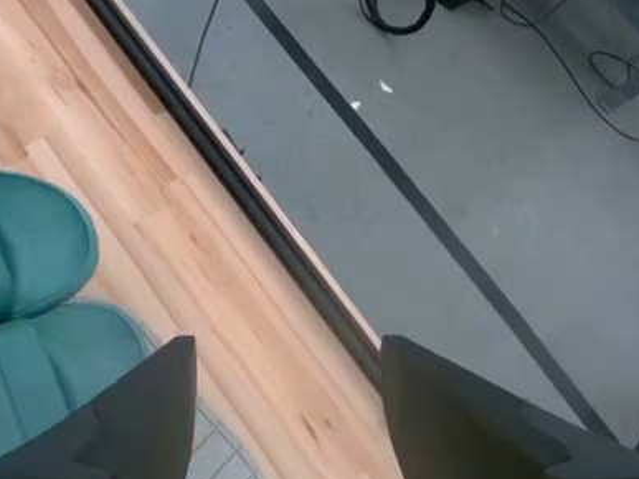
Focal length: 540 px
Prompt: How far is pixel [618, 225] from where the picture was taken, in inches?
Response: About 89.1 inches

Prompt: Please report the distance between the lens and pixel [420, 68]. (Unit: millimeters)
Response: About 2143 millimeters

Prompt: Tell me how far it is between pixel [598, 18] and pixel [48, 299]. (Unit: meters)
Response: About 3.013 meters

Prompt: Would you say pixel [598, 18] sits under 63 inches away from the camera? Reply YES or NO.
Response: NO

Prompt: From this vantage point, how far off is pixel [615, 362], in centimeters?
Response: About 195.5 centimeters

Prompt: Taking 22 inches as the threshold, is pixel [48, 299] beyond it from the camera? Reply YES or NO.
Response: NO

